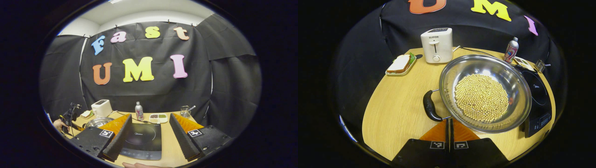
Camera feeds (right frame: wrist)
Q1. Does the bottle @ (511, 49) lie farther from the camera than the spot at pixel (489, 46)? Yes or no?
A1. no

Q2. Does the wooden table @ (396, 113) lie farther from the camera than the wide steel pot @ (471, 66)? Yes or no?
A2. no

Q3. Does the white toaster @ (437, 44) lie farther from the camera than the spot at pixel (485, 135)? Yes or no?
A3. yes

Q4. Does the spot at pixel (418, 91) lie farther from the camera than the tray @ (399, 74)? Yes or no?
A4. no

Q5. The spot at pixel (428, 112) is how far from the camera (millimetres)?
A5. Estimated at 146 millimetres.

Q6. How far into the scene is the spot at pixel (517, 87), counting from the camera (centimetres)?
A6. 19.2 centimetres from the camera.

